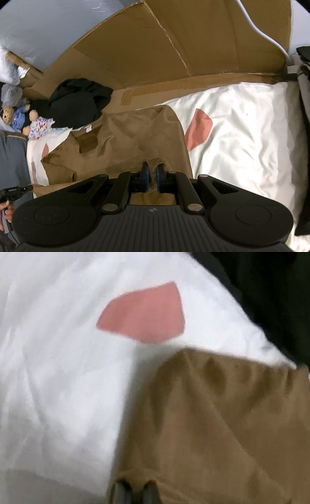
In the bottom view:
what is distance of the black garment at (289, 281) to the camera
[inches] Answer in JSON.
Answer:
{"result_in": 13.4}
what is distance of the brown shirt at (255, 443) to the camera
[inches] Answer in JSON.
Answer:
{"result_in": 12.3}
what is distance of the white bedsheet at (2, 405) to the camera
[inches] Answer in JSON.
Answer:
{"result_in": 9.4}
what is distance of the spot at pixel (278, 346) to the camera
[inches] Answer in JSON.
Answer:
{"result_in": 15.3}
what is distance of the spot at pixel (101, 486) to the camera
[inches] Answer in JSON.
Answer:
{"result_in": 9.8}
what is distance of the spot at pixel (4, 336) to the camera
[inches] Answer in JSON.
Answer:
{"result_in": 9.5}
